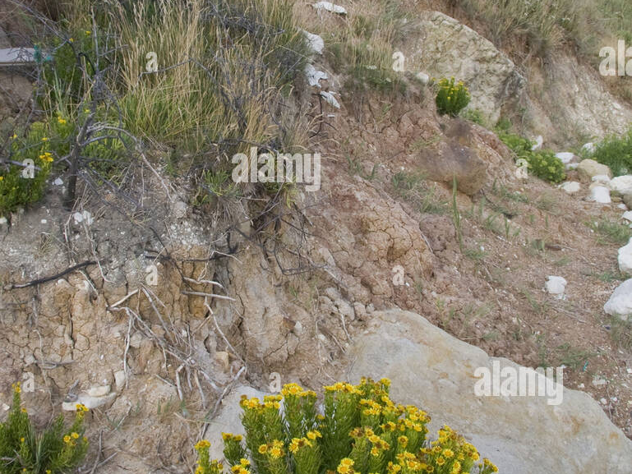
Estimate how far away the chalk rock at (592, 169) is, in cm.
680.5
